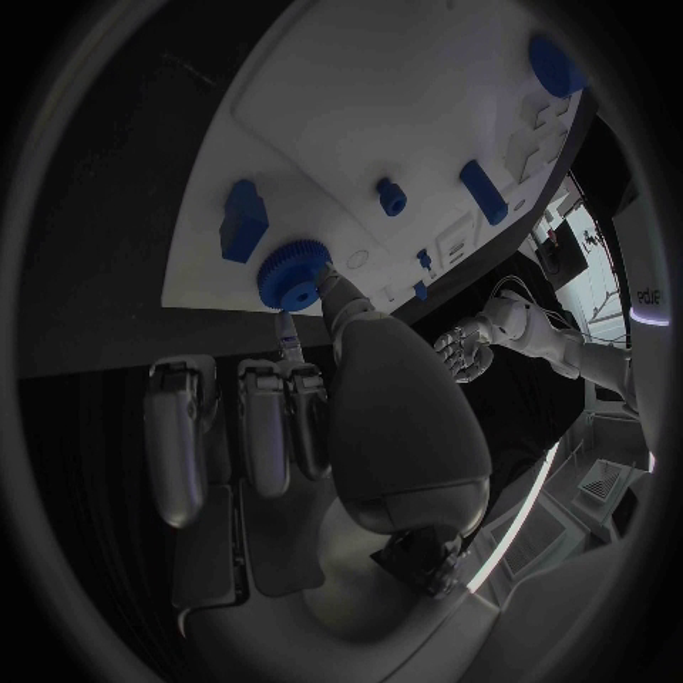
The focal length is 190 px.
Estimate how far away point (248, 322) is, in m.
0.19
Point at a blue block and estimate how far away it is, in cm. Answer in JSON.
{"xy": [244, 219], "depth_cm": 6.2}
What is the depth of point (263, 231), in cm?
7.0
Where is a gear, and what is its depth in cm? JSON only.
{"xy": [292, 275], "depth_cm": 12.6}
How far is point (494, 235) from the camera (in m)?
0.26
